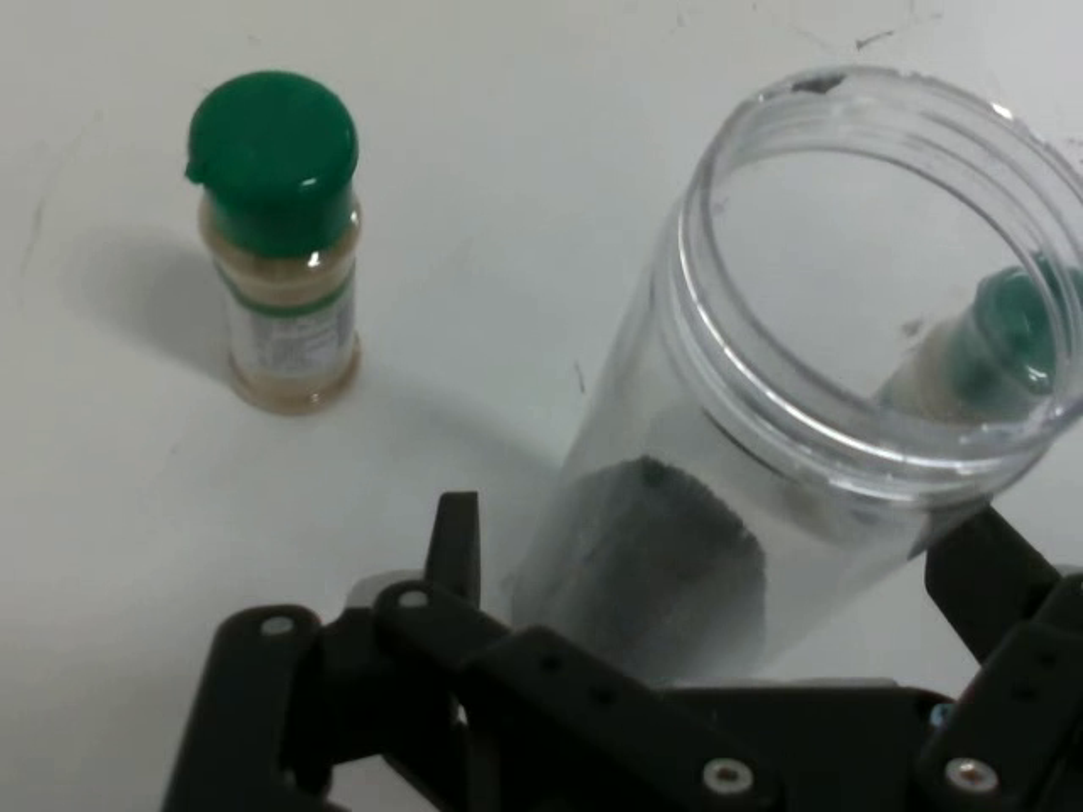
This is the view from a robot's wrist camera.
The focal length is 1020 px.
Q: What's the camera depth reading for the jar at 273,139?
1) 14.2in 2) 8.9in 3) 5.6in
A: 2
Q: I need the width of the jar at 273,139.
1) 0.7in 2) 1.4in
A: 2
